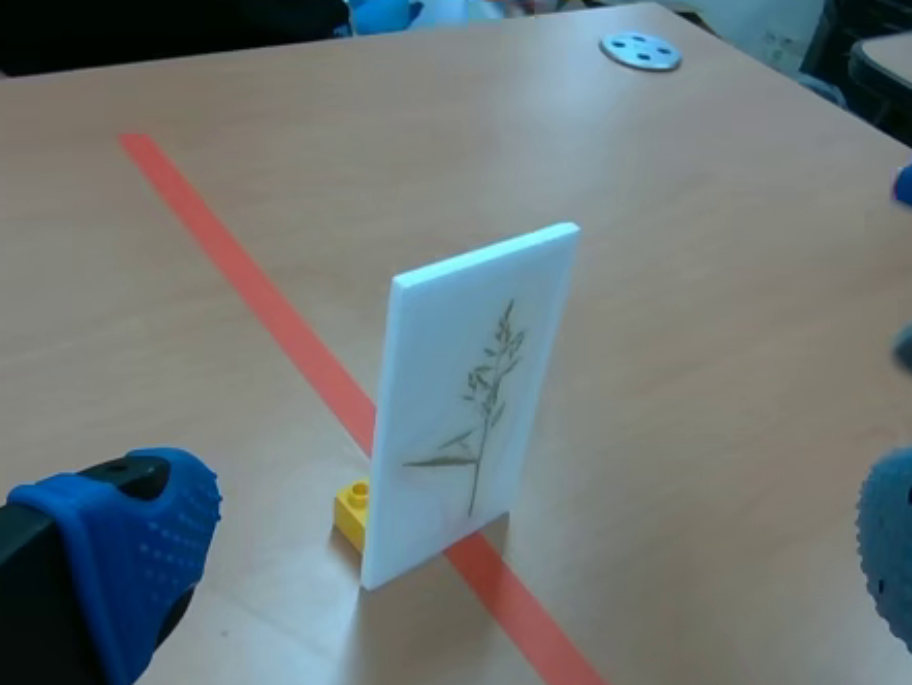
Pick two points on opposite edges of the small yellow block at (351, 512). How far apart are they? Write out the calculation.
Real size: about 2.5 cm
Endpoints: (351, 485), (351, 543)
Size in the image = 543 - 485 = 58 px
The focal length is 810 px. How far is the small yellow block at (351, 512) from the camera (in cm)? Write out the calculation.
Depth = focal length * real size / size in the image = 810 * 2.5 / 58 = 34.9 cm
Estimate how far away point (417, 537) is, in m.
0.322
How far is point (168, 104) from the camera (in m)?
0.550
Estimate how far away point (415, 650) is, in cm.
30.9
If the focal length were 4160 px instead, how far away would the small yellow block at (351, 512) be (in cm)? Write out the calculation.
Depth = focal length * real size / size in the image = 4160 * 2.5 / 58 = 179.3 cm
